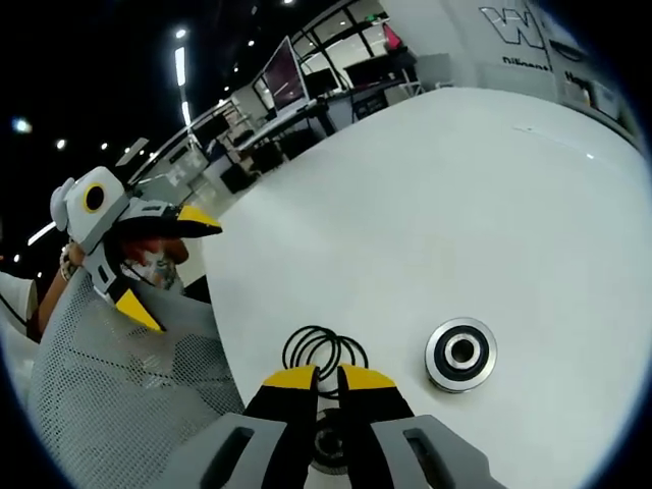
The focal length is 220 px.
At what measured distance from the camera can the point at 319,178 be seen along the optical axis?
13.85 inches

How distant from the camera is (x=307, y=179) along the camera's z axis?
1.221 feet

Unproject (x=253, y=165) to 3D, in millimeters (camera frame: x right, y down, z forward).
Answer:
(-1279, -1588, 3256)

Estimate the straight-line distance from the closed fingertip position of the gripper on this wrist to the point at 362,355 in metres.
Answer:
0.02

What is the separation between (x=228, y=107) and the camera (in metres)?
3.86

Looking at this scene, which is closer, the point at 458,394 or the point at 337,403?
the point at 458,394

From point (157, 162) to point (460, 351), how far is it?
19.396 ft

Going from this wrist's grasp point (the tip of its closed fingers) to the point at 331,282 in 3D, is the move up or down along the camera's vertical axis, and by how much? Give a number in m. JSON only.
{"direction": "up", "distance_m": 0.041}

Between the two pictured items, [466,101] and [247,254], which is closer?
[247,254]

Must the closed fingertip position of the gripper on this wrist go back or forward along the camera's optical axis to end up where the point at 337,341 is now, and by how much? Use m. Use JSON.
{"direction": "forward", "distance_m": 0.021}

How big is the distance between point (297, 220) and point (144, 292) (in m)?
0.23

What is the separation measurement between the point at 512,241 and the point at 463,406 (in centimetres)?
13.3

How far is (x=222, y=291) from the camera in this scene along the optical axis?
0.25m

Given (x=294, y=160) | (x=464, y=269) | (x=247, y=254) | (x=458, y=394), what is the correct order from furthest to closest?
1. (x=294, y=160)
2. (x=247, y=254)
3. (x=464, y=269)
4. (x=458, y=394)

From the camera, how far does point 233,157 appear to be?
3.06m

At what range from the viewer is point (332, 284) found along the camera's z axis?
7.25 inches

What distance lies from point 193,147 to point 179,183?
0.94 meters

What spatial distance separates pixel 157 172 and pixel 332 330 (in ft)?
19.13

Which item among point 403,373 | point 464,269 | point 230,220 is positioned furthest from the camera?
point 230,220

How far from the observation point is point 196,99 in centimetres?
306.4

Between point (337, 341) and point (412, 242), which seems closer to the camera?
point (337, 341)

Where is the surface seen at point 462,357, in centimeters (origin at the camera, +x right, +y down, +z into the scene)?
(6.9, 5.0, 8.7)

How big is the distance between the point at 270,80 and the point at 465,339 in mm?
941

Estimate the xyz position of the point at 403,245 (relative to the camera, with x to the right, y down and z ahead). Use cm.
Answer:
(6.6, -1.2, 18.0)

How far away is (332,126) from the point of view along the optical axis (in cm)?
65.1

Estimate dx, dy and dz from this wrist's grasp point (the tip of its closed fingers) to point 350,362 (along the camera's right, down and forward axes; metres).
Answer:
(0.011, 0.007, 0.007)

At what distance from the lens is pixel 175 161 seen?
3.78 m
